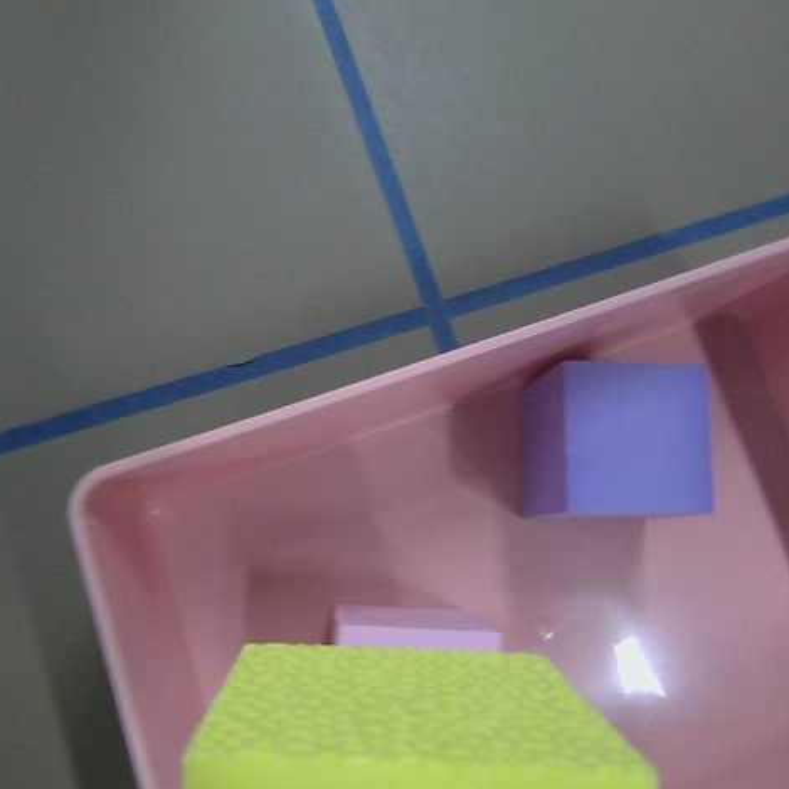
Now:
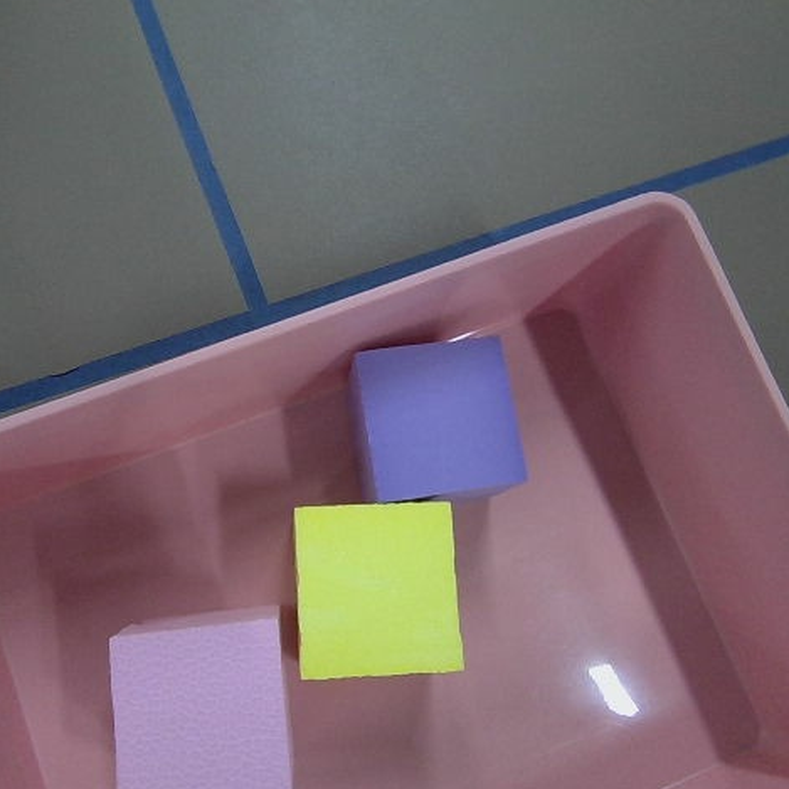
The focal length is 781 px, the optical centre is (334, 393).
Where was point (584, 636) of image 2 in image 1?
[745, 642]
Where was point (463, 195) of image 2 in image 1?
[633, 200]
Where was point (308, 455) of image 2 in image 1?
[481, 453]
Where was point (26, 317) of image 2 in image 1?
[205, 305]
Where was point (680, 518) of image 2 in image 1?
out of view
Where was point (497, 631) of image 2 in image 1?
[661, 633]
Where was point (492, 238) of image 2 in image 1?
[660, 243]
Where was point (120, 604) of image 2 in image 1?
[299, 592]
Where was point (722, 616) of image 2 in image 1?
out of view
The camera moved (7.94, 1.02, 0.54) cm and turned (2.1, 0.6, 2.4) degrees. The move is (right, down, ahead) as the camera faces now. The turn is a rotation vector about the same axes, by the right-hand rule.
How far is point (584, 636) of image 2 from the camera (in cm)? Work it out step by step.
Same point in image 1: (745, 642)
Lens distortion: small
Without the rotation = (745, 642) rotated by (-2.1, -0.6, -2.4) degrees = (750, 655)
Disparity in x = 750 - 584 = 166 px
Pixels from centre = 750 - 334 = 416 px
Depth = (focal length × move right - pixels from centre × move ahead) / disparity = (781 × 7.94 - 416 × 0.54) / 166 = (6201.14 - 224.64) / 166 = 5976.5 / 166 = 36.0 cm
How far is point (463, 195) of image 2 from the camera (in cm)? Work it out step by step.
Same point in image 1: (633, 200)
Lens distortion: small
Without the rotation = (633, 200) rotated by (-2.1, -0.6, -2.4) degrees = (614, 219)
Disparity in x = 614 - 463 = 151 px
Pixels from centre = 614 - 334 = 280 px
Depth = (focal length × move right - pixels from centre × move ahead) / disparity = (781 × 7.94 - 280 × 0.54) / 151 = (6201.14 - 151.2) / 151 = 6049.94 / 151 = 40.1 cm
